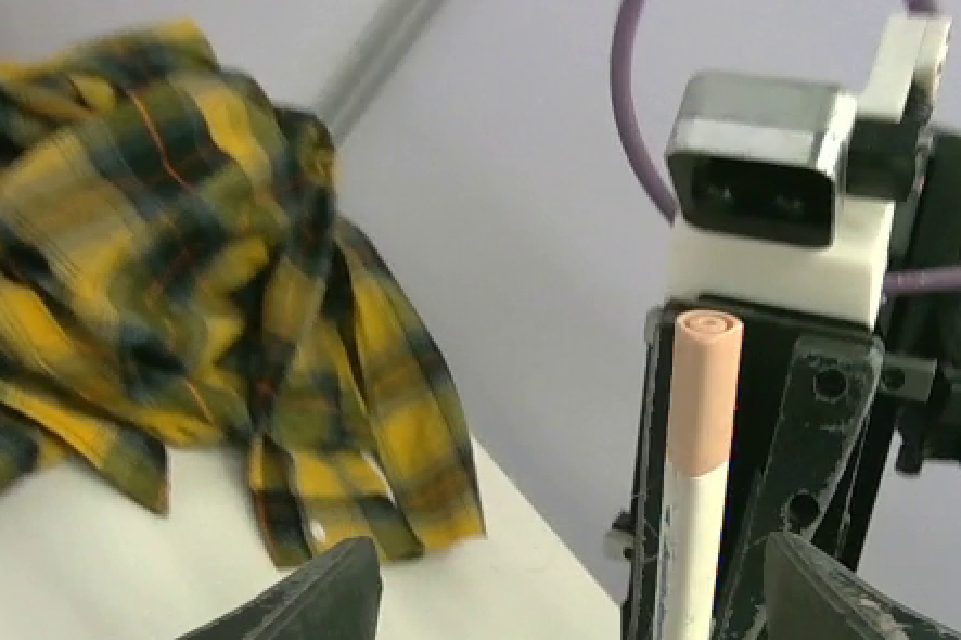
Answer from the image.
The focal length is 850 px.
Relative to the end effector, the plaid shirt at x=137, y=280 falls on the left.
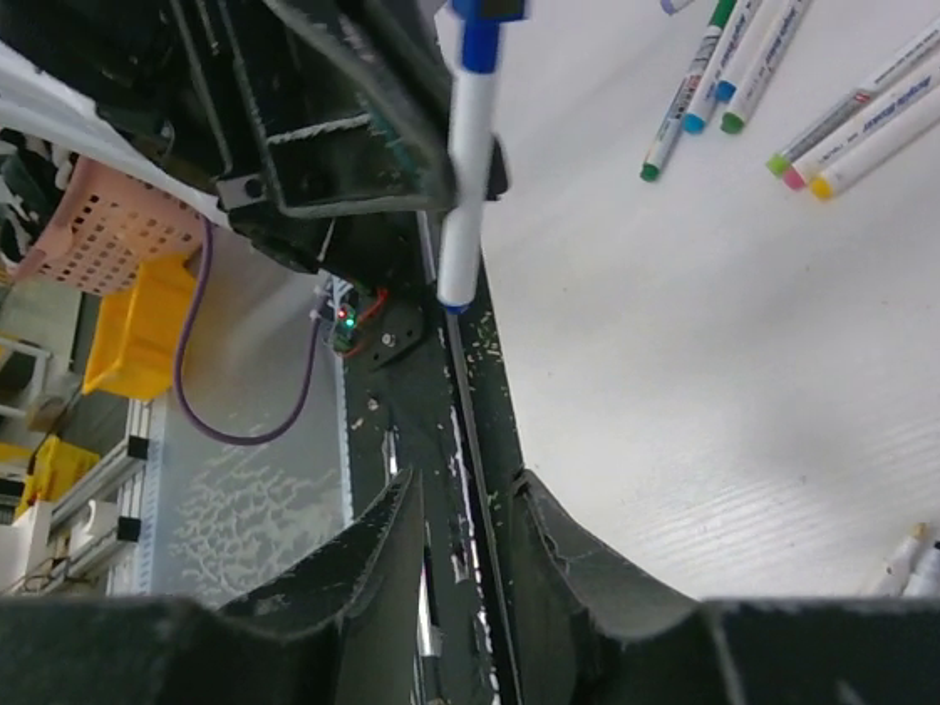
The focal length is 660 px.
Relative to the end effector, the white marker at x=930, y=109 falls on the right.
